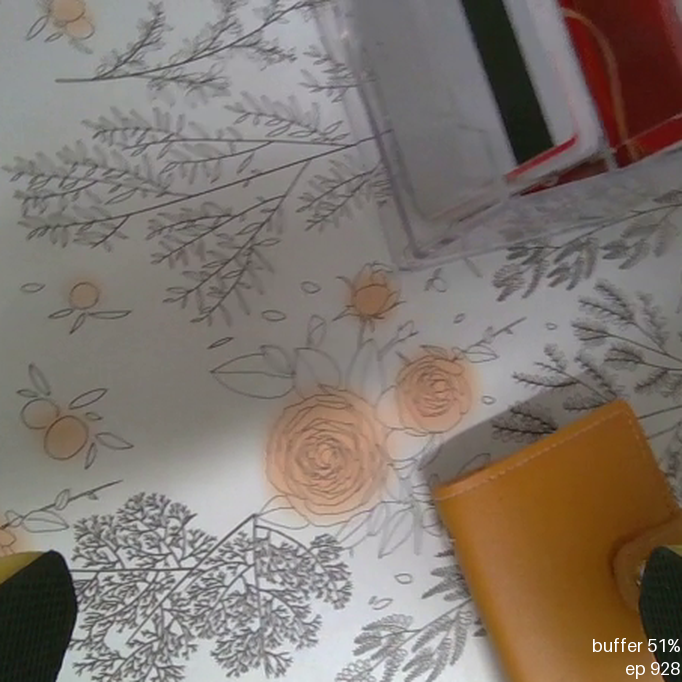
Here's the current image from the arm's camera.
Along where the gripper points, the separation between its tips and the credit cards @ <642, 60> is 11.4 centimetres.
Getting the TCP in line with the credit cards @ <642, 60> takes 8.1 centimetres to the right and 7.7 centimetres up.
